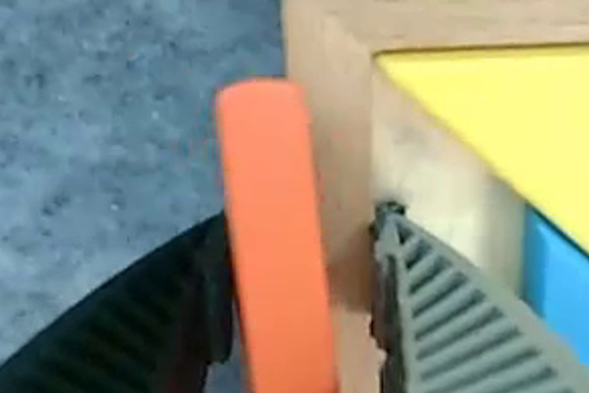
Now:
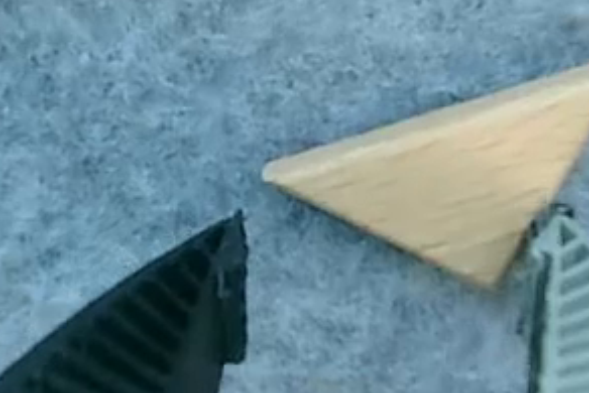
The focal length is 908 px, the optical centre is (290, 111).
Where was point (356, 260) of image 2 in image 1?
out of view
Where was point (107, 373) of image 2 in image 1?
on the gripper
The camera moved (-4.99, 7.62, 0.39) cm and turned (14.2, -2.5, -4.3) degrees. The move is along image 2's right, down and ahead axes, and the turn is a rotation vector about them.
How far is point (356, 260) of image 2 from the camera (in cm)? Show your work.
Match in image 1: out of view, so can't triangulate
Estimated depth ≈ 13.2 cm
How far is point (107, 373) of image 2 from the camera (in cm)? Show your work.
Match in image 1: it moves with the camera, so can't triangulate
Estimated depth ≈ 9.7 cm
